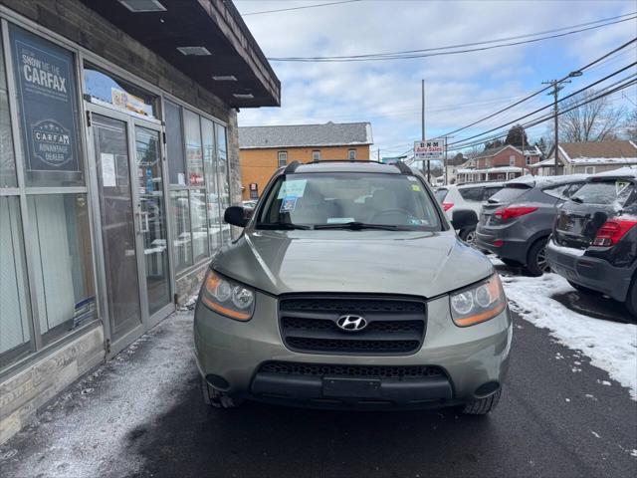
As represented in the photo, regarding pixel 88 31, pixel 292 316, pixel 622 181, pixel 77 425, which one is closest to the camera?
pixel 292 316

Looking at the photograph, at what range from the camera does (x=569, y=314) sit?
5.33m

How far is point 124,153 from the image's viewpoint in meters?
4.48

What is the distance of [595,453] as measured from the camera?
264cm

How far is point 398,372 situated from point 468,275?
27.9 inches

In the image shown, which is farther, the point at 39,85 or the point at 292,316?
the point at 39,85

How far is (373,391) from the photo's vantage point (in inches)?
88.0

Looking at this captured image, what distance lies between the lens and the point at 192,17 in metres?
4.07

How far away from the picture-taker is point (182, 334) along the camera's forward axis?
4766 millimetres

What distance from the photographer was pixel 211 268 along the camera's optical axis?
2.83 m

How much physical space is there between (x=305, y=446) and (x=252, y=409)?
0.57 meters

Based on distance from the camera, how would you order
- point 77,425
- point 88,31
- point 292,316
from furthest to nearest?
1. point 88,31
2. point 77,425
3. point 292,316

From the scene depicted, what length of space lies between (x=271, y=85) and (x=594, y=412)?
21.9ft

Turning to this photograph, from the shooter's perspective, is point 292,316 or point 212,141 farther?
point 212,141

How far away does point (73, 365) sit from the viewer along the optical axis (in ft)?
11.5

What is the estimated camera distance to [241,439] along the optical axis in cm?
278

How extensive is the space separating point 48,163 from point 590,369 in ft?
15.8

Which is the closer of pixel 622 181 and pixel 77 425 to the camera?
pixel 77 425

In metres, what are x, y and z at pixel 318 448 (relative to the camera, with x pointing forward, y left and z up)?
(2.70, 0.00, -1.30)

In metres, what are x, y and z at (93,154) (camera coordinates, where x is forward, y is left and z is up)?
(3.85, 1.99, 0.74)

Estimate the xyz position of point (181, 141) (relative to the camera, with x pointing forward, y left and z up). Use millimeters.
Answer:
(6320, 1988, 1409)

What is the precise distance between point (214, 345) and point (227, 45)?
148 inches

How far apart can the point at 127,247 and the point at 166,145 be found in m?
1.72
